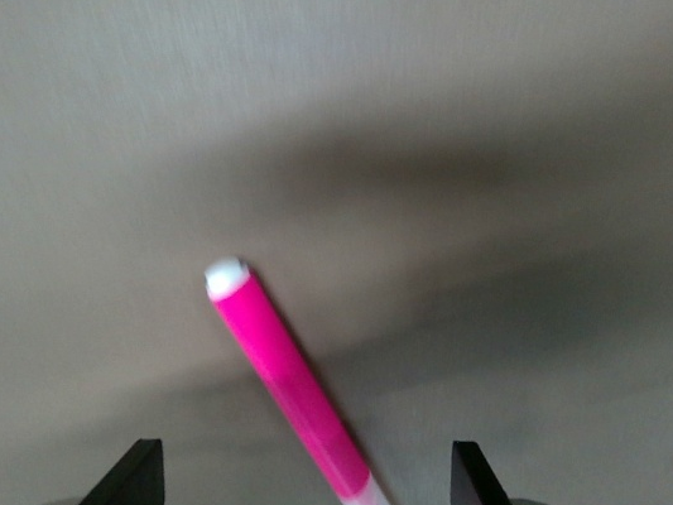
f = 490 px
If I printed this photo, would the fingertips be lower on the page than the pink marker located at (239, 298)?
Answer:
Yes.
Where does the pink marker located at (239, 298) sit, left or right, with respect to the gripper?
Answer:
Left for the pink marker located at (239, 298).
